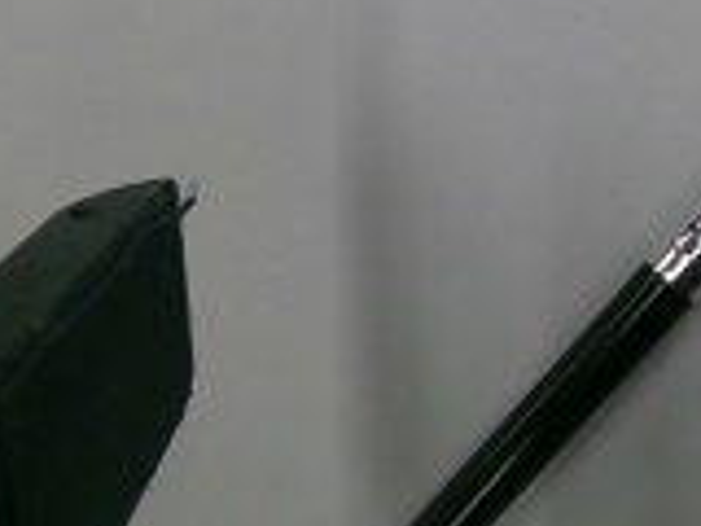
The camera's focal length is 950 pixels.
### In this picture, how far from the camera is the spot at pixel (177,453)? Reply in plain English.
The z-distance from the camera to the spot at pixel (177,453) is 5.8 inches.

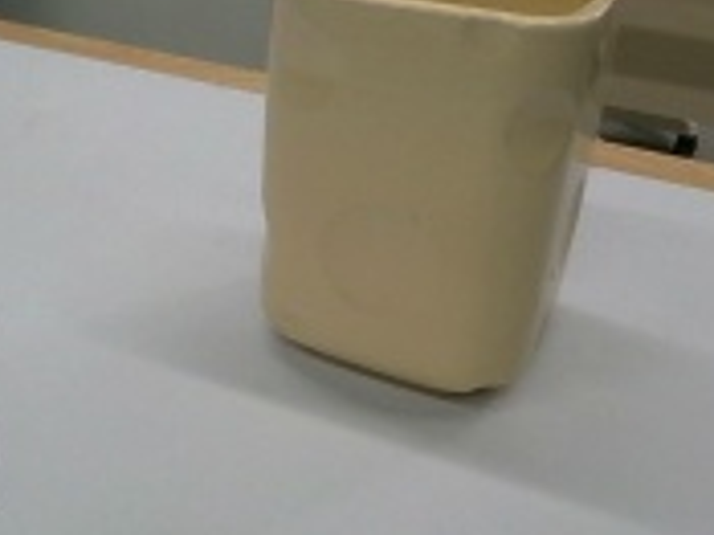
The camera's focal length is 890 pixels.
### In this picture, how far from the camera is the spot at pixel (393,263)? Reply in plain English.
The z-distance from the camera to the spot at pixel (393,263) is 9.2 inches.

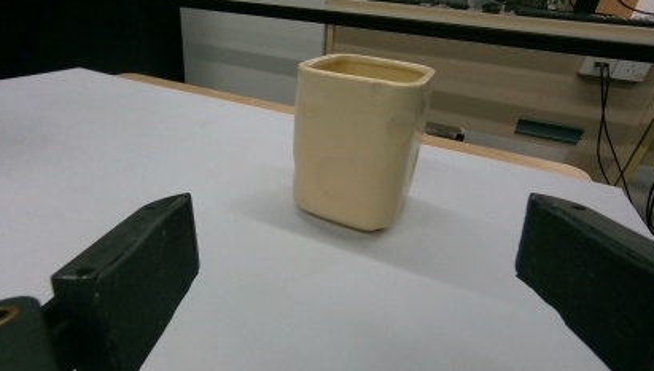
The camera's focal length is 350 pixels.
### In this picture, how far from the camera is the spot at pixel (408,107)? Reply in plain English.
The z-distance from the camera to the spot at pixel (408,107) is 8.0 inches.

